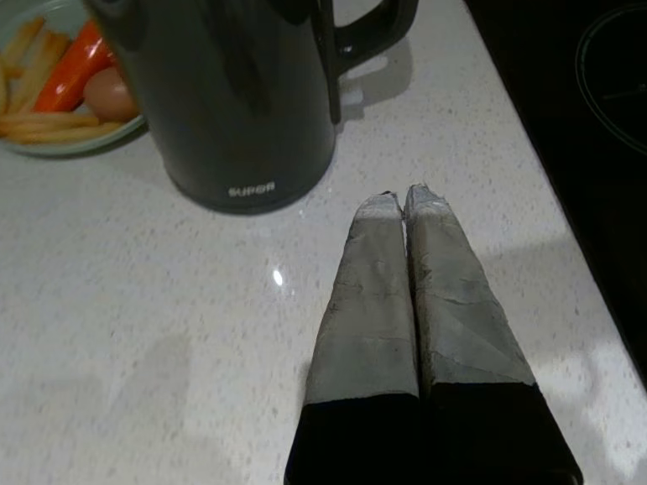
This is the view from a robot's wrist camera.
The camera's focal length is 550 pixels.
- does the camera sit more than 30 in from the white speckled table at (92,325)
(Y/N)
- N
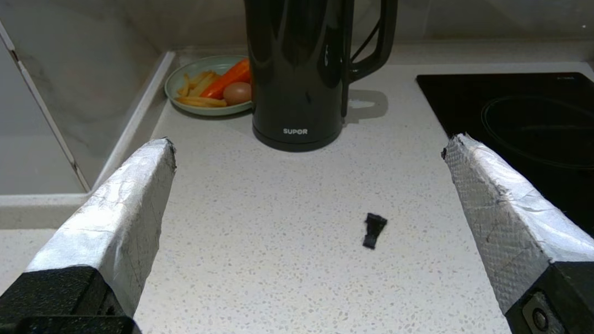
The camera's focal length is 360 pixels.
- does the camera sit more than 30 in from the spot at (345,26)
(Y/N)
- N
